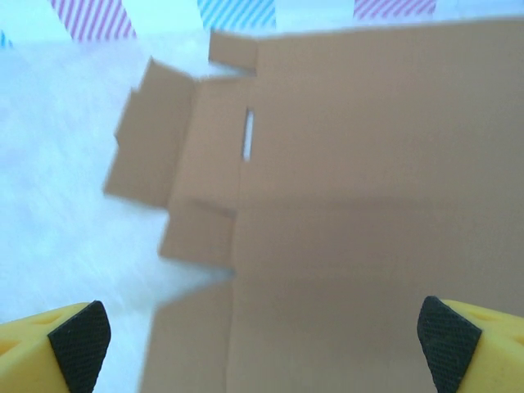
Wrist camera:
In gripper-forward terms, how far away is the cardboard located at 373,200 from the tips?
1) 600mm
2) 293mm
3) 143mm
3)

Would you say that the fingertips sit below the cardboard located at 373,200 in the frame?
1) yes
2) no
1)

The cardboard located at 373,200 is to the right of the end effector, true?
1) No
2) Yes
2)

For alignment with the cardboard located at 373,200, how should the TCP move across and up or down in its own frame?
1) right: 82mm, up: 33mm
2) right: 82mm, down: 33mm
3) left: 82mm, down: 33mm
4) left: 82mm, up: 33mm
2)

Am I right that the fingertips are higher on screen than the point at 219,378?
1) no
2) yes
2)

